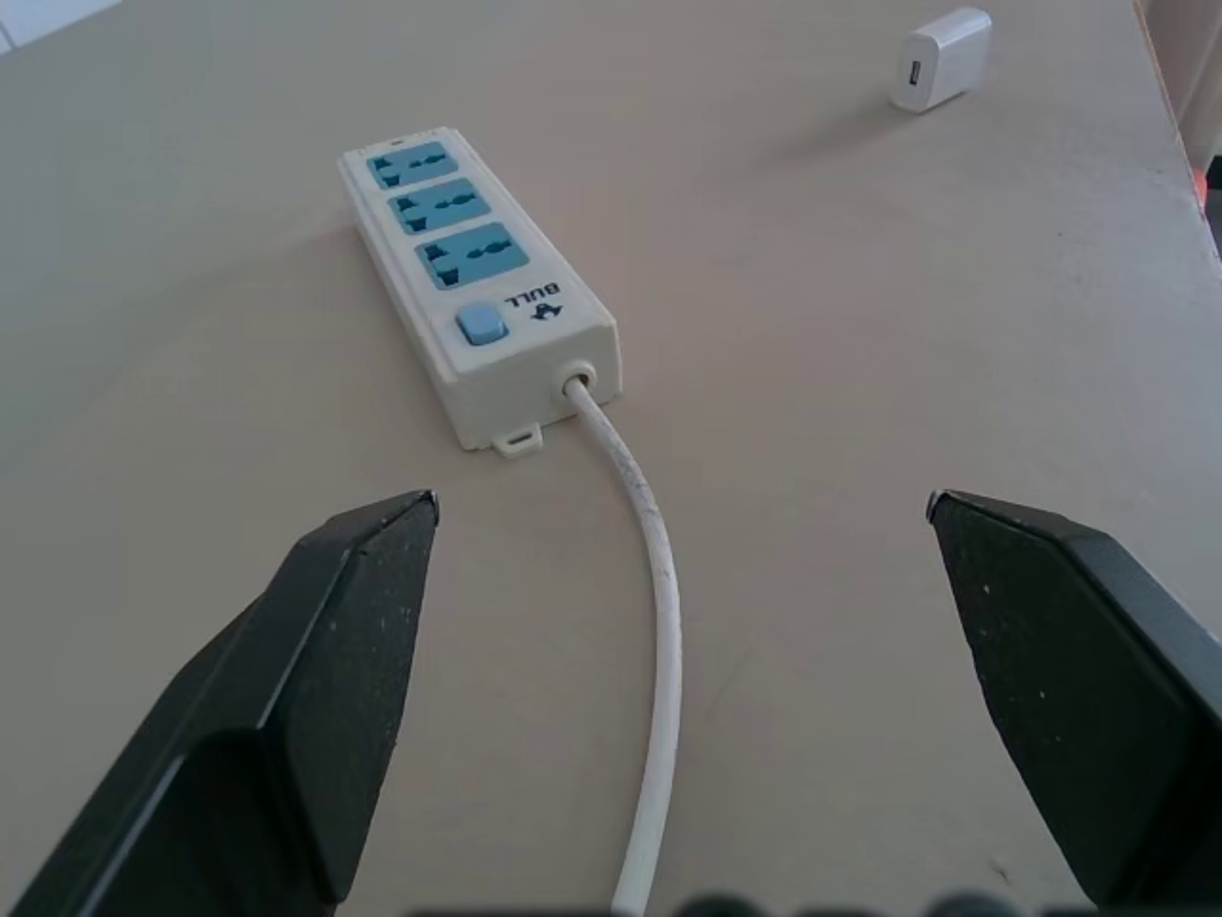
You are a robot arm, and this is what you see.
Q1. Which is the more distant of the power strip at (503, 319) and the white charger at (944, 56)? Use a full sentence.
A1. Of the pair the power strip at (503, 319) and the white charger at (944, 56), the one farther out is the white charger.

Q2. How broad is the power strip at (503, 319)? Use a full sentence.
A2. To grasp the power strip at (503, 319), the gripper must open about 0.056 metres.

